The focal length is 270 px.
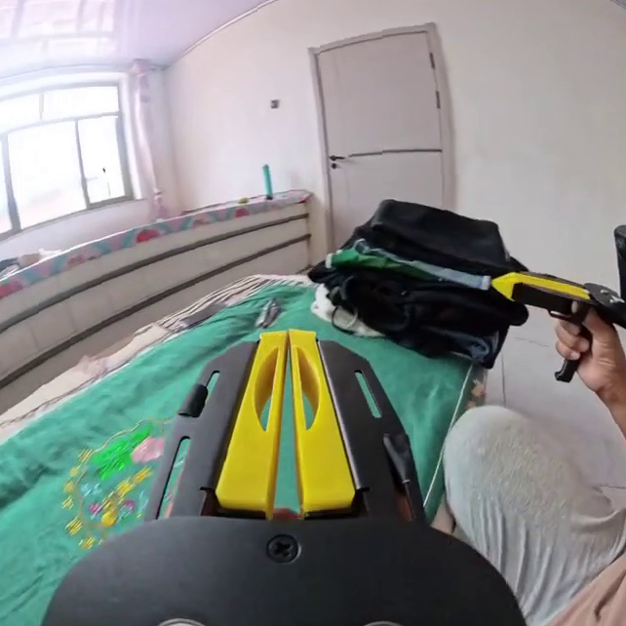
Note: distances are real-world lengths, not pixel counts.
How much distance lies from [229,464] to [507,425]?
0.36 meters

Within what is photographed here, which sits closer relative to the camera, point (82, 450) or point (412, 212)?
point (82, 450)

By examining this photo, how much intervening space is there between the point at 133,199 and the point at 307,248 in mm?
2534

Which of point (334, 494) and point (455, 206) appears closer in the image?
point (334, 494)

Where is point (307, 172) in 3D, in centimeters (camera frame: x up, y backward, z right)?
(135.6, -246.2, -3.4)

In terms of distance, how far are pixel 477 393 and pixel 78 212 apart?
3.88 meters

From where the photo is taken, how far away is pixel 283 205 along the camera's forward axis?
2311mm

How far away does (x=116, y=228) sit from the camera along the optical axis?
2.81m

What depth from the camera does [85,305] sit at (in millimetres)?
1090

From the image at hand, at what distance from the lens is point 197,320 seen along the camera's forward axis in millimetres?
854

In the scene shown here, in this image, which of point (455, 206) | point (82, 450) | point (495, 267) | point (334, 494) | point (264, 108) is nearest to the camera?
point (334, 494)

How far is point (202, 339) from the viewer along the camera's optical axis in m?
0.71

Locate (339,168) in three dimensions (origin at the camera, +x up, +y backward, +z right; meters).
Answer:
(1.297, -2.281, 0.254)

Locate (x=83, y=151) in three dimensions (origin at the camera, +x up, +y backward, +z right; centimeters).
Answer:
(212.9, -234.5, -281.0)

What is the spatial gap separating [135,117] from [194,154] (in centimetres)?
105.3

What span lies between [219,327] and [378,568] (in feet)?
2.58

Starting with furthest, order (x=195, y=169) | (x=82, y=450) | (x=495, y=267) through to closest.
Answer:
(x=195, y=169)
(x=495, y=267)
(x=82, y=450)

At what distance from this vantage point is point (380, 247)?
607mm

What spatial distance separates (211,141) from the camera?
2.87 metres

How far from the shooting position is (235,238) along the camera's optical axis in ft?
6.32

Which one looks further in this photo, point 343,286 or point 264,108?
point 264,108

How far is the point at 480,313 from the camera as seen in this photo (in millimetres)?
480

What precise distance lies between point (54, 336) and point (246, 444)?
152.2cm
